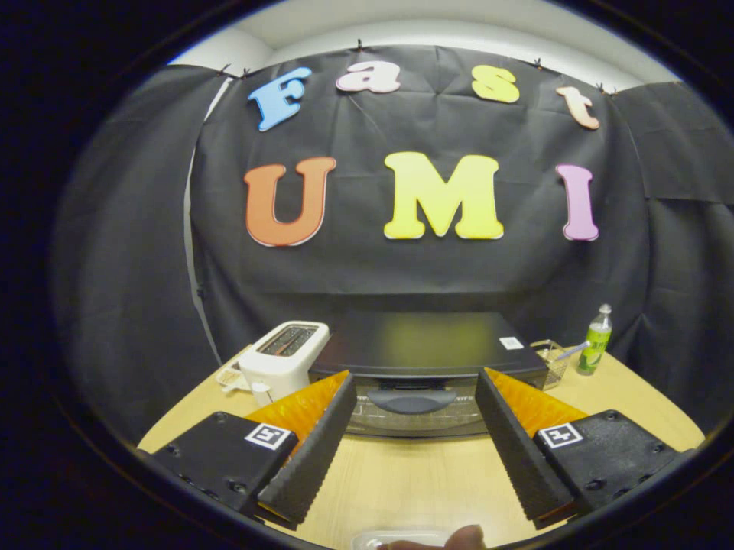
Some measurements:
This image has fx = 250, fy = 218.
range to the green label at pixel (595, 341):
356mm
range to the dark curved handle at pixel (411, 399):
253mm
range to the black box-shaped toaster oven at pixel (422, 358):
303mm
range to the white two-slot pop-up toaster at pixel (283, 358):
371mm
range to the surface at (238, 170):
723mm
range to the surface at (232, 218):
729mm
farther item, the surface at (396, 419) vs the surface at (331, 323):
the surface at (331, 323)
